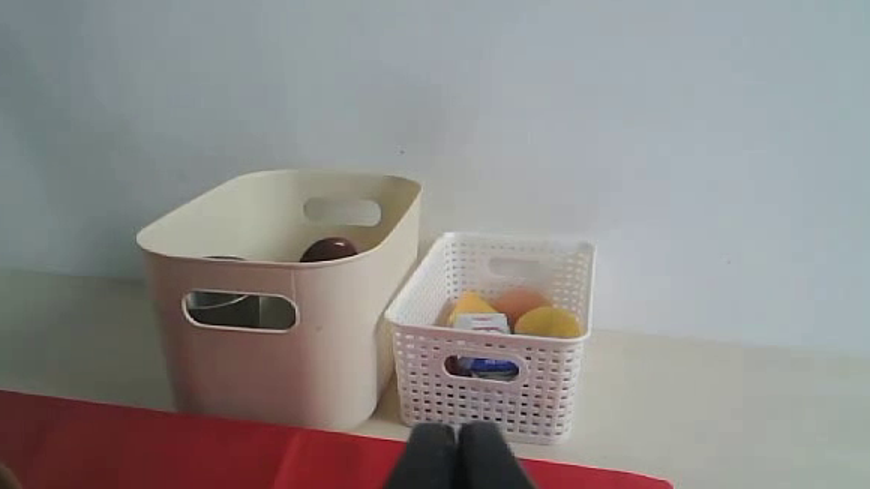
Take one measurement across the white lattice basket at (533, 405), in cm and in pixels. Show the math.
Physical span ≈ 13.3 cm
Opposite edges: (392, 328), (583, 344)
Span in pixels = √((583 - 392)² + (344 - 328)²) = 192 px
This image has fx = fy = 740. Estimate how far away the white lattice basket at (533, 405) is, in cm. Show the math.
Depth = focal length × physical span / span in pixels = 740 × 13.3 / 192 = 51.3 cm
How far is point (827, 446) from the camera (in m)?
0.540
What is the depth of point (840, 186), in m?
0.612
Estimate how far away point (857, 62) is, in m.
0.570
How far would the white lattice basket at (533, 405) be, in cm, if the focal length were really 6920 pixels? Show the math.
Depth = focal length × physical span / span in pixels = 6920 × 13.3 / 192 = 479.4 cm
